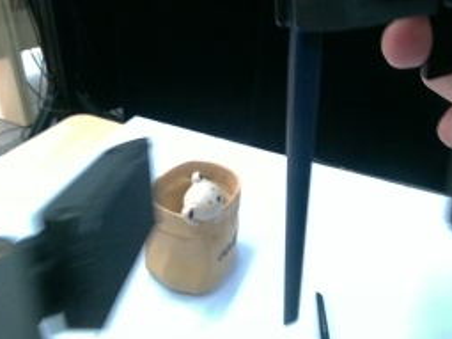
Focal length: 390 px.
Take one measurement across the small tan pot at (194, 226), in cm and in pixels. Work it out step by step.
Actual span: about 10.9 cm
Edge pixels: (184, 294), (201, 162)
Span in the image = sqrt((201 - 184)^2 + (294 - 162)^2) = 133 px
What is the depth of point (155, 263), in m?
0.30
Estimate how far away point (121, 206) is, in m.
0.07
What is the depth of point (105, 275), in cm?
6.8
